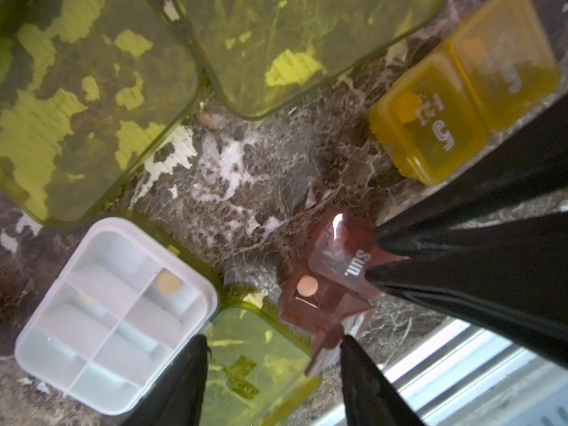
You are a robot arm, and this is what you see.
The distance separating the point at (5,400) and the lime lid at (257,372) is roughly 15 centimeters.
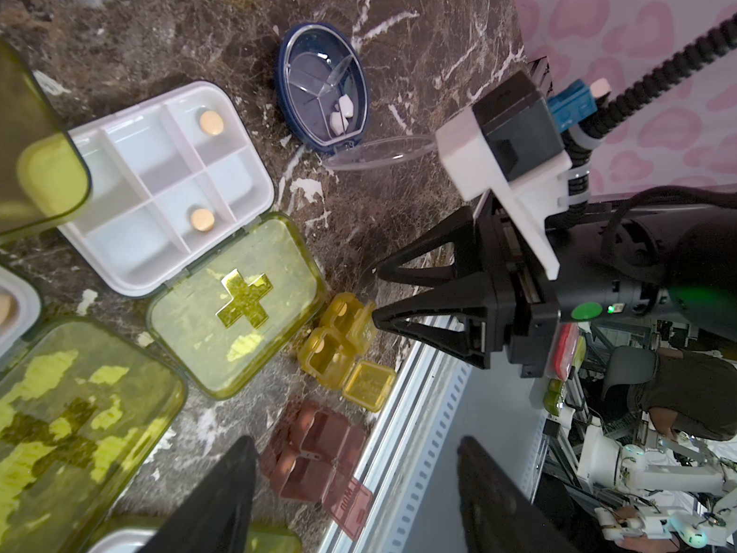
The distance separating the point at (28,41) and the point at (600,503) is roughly 125 centimeters.
